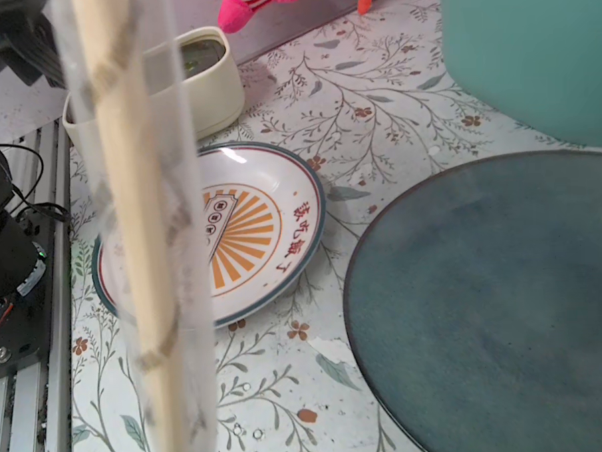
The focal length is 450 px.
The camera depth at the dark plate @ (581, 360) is 0.269 metres.
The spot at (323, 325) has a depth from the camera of 0.310 metres.
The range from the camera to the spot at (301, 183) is 0.382 metres.
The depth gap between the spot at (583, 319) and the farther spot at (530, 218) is 0.044 metres.
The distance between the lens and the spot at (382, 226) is 0.325 metres.
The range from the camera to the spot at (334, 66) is 0.534 metres.
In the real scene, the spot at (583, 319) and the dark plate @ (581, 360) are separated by 0.024 metres, point to point.
